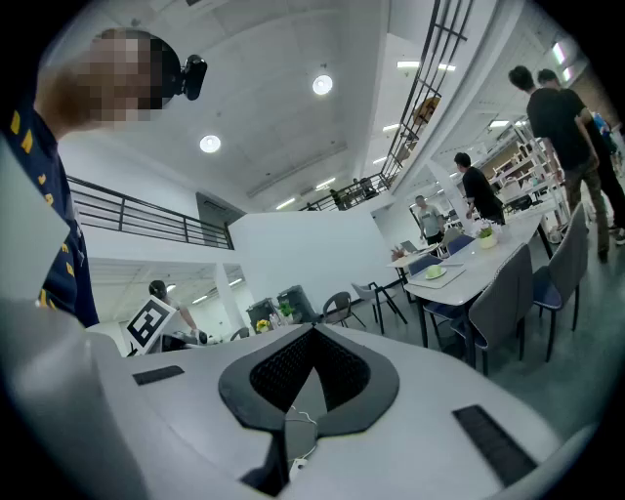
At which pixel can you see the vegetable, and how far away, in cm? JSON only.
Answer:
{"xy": [436, 273], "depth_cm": 79.0}

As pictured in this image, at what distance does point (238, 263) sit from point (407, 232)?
583.6cm

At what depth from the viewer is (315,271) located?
3555 millimetres

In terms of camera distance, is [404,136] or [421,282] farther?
[404,136]

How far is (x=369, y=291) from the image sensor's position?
5.976ft

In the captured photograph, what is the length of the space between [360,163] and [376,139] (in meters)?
1.248

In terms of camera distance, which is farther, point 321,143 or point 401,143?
point 321,143

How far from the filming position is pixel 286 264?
366.1 cm

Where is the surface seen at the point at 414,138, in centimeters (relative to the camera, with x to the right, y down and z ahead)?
(261.4, -299.3, 276.8)

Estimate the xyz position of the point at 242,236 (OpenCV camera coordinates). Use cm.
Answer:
(-203.1, -50.1, 400.5)

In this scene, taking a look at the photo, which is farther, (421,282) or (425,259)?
(425,259)

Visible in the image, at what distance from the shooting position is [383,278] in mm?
3456

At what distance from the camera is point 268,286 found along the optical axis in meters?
3.687

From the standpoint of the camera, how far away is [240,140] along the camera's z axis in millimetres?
3270

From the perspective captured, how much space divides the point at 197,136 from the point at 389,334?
5380mm

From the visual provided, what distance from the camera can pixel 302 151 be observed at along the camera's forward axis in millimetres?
4701

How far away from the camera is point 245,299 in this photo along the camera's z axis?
13.452ft

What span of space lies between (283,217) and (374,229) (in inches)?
94.31
